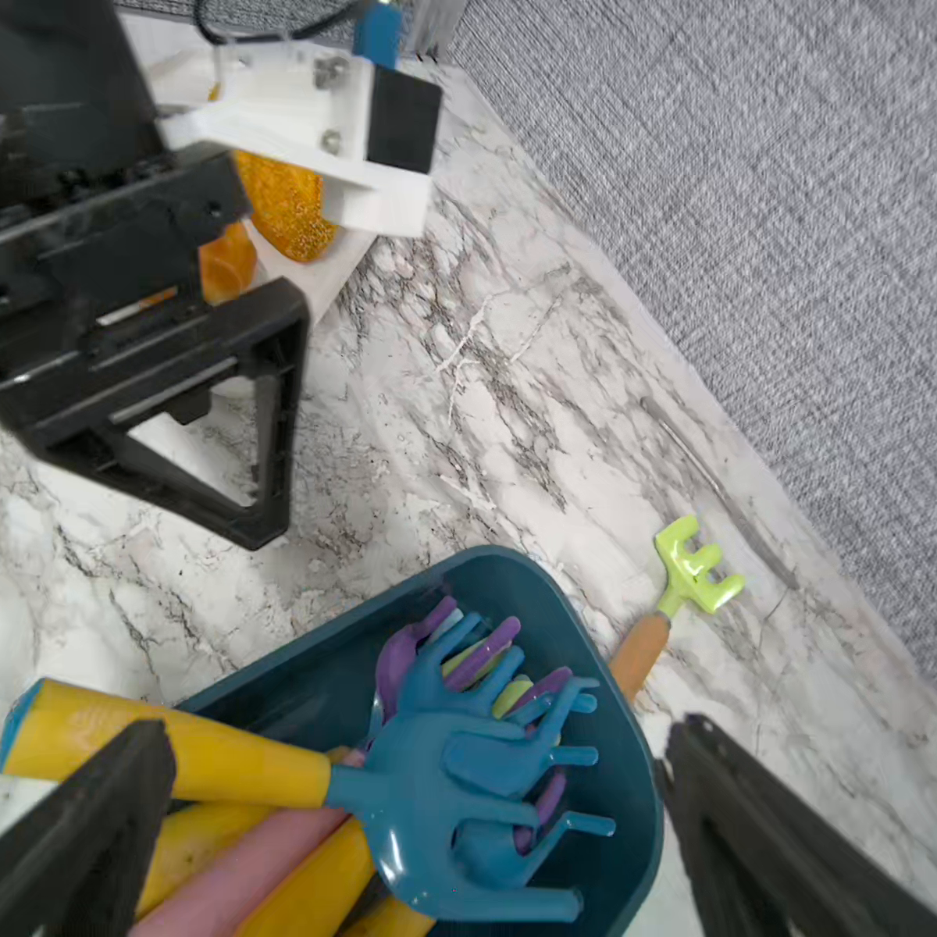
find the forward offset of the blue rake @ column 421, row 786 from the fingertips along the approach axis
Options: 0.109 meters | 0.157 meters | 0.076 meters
0.076 meters
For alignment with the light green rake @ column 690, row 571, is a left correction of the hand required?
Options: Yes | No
No
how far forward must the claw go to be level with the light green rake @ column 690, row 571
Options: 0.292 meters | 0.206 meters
0.292 meters
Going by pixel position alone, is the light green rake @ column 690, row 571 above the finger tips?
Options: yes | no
yes
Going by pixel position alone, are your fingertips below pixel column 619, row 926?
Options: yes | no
no
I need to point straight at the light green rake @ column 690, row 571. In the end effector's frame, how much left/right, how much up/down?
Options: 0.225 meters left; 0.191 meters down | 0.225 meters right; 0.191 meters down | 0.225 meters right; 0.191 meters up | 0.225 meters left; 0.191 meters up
0.225 meters right; 0.191 meters down
